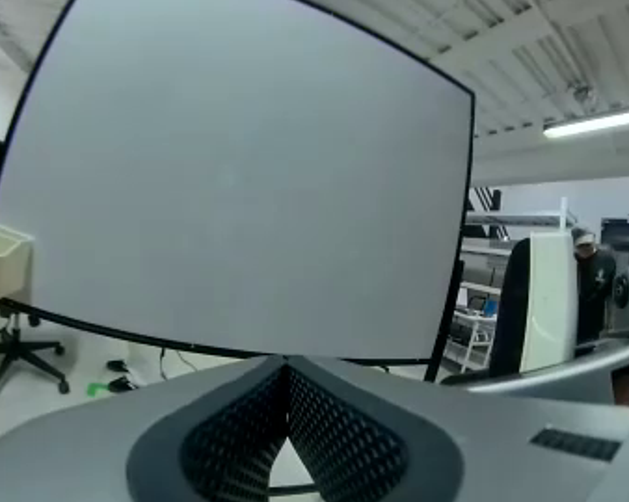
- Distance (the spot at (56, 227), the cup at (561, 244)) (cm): not in the image
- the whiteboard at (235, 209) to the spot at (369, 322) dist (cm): 42.7
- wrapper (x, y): wrapper not visible
